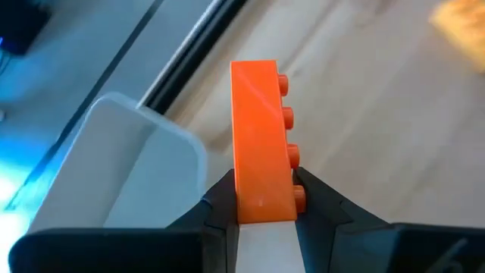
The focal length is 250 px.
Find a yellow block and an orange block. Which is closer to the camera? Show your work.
Yellow block: at (457, 18), depth ≈ 19.5 cm
Orange block: at (267, 158), depth ≈ 8.5 cm
Compare the depths: 8.5 < 19.5
Closer to the camera: orange block
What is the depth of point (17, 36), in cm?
194.9
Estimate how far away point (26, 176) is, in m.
1.671
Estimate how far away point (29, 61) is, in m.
1.960
